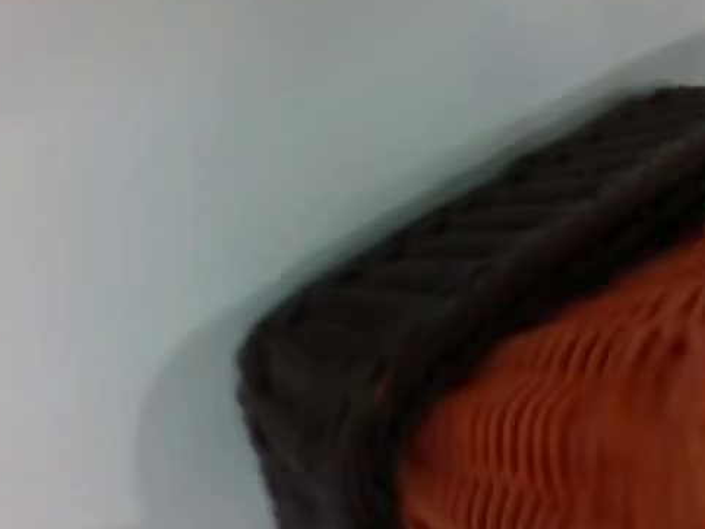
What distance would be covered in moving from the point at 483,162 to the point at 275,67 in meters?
0.105

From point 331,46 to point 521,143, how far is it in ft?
0.347

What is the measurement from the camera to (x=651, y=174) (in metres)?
0.245

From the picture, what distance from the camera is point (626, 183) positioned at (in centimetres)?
24.2

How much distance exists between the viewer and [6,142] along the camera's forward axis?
220 mm

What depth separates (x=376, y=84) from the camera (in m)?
0.289

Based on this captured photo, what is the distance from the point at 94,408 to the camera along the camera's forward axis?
0.260 metres

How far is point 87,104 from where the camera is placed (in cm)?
22.9

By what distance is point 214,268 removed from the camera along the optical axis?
0.891 ft

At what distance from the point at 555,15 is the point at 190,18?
0.155 metres

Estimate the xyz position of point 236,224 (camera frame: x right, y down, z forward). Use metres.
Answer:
(-0.035, -0.012, 0.271)

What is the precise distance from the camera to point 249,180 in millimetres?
269

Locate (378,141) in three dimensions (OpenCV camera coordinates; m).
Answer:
(0.009, -0.042, 0.298)

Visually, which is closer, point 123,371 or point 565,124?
point 123,371

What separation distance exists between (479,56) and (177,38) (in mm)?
120

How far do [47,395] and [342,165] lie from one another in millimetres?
114

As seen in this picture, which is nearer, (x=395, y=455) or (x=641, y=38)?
(x=395, y=455)

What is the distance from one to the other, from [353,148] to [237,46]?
0.185 feet

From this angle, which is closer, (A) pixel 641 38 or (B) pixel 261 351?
(B) pixel 261 351

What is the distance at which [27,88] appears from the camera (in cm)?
21.9

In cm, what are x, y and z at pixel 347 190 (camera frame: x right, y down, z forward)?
(-0.2, -2.5, 29.6)
